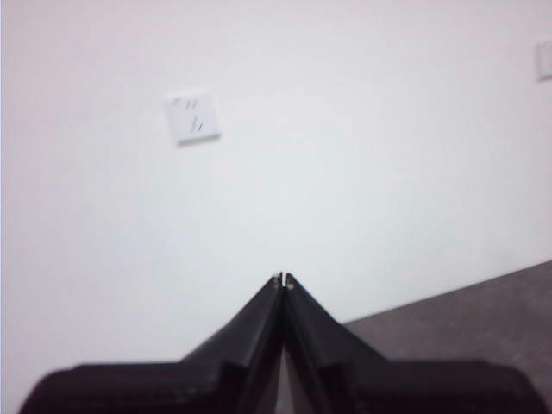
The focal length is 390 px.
Q: Quick one: depth of the surface at (157, 96) (centimeters)? Use a full sentence.
A: From the viewpoint of this photo, the surface at (157, 96) is 75.7cm away.
Q: I'd like to know the distance between the surface at (305, 177) and the surface at (535, 133). In centimeters, please. Use a full sentence.
A: The vector from the surface at (305, 177) to the surface at (535, 133) has a length of 58.9cm.
Q: Guess how far the surface at (252, 137) is from the lens. In centimeters, please. Use a full sentence.
A: The z-distance from the camera to the surface at (252, 137) is 80.8cm.
Q: The surface at (477, 329) — depth (centimeters)? Use a full sentence.
A: In camera coordinates, the surface at (477, 329) has a depth of 79.9cm.
Q: How far off is the surface at (305, 177) from whoever took this picture (centimeters)? Use a full sentence.
A: The camera's distance to the surface at (305, 177) comes out to 84.8cm.
Q: distance camera the surface at (535, 133)
In centimeters, please. Use a full sentence.
A: Measured from the camera, the surface at (535, 133) is 96.1cm away.
Q: please estimate depth for the surface at (237, 288)
In centimeters, please. Use a full sentence.
A: The surface at (237, 288) is at a depth of 85.1cm.
